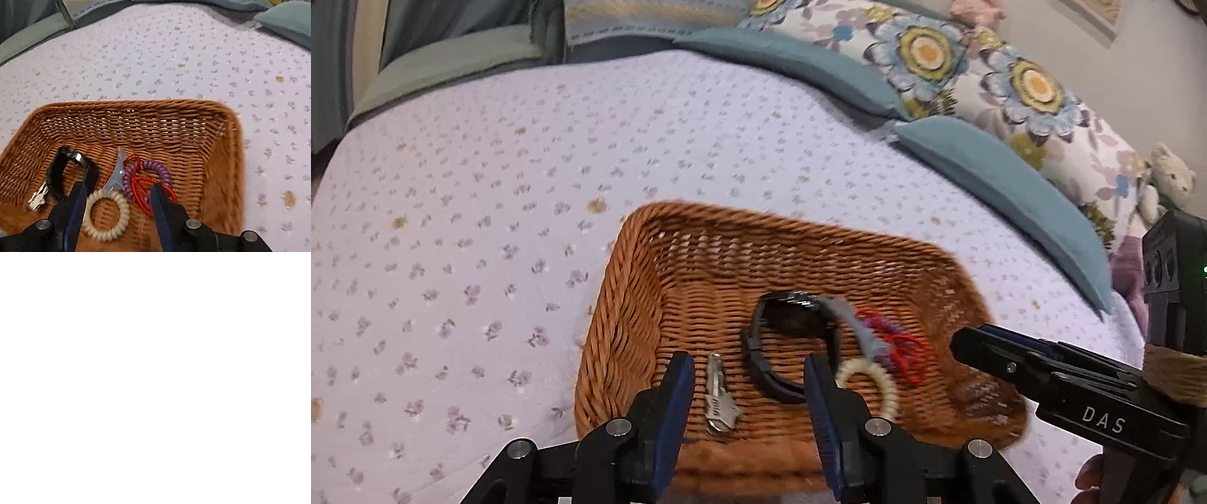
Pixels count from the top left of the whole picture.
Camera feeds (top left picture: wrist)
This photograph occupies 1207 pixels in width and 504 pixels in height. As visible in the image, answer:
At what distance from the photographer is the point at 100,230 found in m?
0.174

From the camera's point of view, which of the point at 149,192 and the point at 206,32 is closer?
the point at 149,192

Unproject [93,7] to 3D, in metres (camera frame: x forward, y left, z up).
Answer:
(0.835, 0.288, 0.614)

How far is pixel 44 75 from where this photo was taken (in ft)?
1.607

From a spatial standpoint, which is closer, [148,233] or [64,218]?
[64,218]

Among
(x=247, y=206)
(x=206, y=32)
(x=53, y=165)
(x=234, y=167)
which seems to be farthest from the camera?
(x=206, y=32)

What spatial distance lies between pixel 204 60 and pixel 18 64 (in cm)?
71.3

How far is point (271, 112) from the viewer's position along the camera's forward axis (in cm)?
29.2

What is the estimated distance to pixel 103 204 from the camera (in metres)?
0.191

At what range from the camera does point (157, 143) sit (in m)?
0.240

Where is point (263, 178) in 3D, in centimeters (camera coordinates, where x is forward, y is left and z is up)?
(20.2, -13.2, -5.8)

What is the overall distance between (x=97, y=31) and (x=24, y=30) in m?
1.364

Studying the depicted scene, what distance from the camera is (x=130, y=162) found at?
0.218 meters

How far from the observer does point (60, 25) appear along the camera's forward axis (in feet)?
3.501

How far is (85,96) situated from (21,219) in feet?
0.856

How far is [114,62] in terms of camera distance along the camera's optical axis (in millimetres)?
454

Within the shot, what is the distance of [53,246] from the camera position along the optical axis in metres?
0.059

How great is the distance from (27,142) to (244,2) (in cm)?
63.9

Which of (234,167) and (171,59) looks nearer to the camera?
(234,167)

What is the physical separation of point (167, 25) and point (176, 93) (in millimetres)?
363

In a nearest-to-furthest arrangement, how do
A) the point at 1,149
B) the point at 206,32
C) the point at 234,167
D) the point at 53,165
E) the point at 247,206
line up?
the point at 234,167 → the point at 247,206 → the point at 53,165 → the point at 1,149 → the point at 206,32

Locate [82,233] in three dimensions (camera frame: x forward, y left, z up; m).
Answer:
(0.173, 0.072, -0.114)

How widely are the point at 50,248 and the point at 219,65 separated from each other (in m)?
0.429
